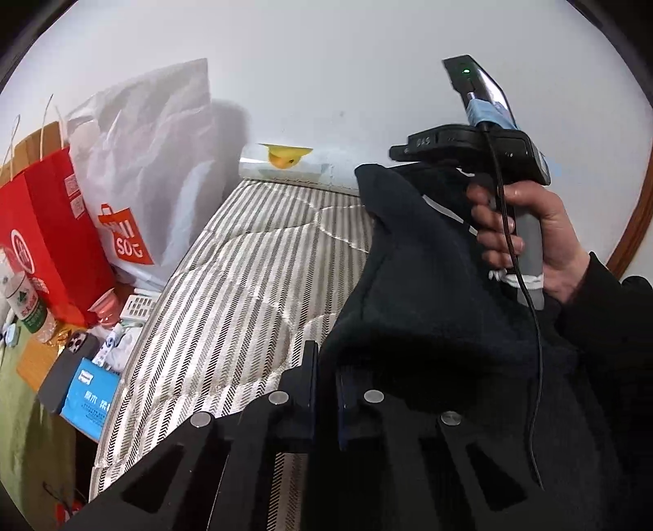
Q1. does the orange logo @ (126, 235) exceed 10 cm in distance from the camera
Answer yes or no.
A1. yes

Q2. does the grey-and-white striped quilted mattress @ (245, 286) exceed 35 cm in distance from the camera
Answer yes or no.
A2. no

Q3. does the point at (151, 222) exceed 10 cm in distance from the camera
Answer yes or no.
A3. yes

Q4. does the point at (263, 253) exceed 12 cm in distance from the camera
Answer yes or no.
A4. yes

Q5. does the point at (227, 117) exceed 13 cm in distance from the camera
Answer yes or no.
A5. yes

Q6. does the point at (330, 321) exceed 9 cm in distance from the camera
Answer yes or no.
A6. yes

